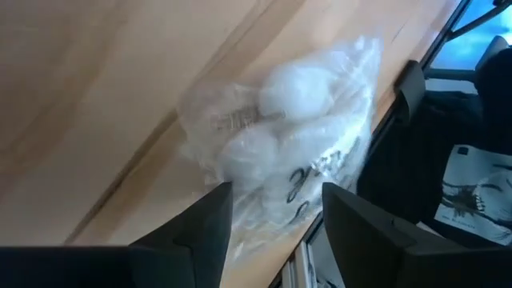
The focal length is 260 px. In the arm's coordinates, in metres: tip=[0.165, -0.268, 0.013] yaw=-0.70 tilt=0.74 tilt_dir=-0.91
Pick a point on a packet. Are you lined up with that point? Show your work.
Packet: pixel (272, 199)
Going straight down, the gripper lands at: (281, 191)
Error right in the image ≈ -0.007 m
Error up in the image ≈ 0.001 m
Image right, in the arm's axes = (cos(yaw), sin(yaw)) = (cos(-0.70), sin(-0.70)) = (0.765, -0.644)
Image up, in the arm's axes = (-sin(yaw), cos(yaw)) = (0.644, 0.765)
Move = error right × image right + error up × image up = -0.007 × (0.765, -0.644) + 0.001 × (0.644, 0.765) = (-0.005, 0.005) m
Goal = tip + move = (0.165, -0.268) + (-0.005, 0.005) = (0.160, -0.263) m
Distance to move = √((-0.005)² + 0.005²) = 0.007 m
Lined up (within 0.02 m)? 0.007 < 0.02, so yes
